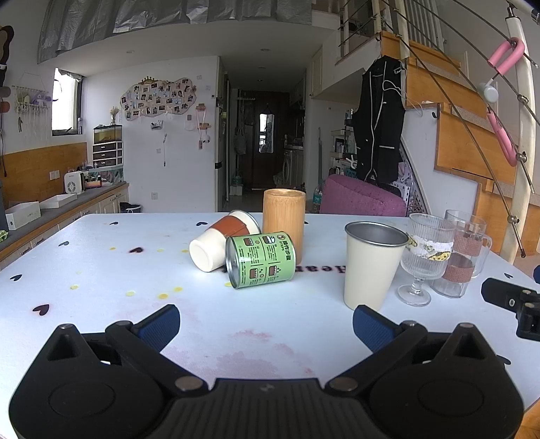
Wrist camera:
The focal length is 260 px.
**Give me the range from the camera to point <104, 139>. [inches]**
approx. 98.3in

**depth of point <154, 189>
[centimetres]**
approx. 285.2cm

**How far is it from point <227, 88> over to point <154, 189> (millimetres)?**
approx. 1921mm

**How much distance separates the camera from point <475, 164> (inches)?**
approx. 30.9in

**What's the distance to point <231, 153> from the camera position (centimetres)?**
approx. 431.3cm

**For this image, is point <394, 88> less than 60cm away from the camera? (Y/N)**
N

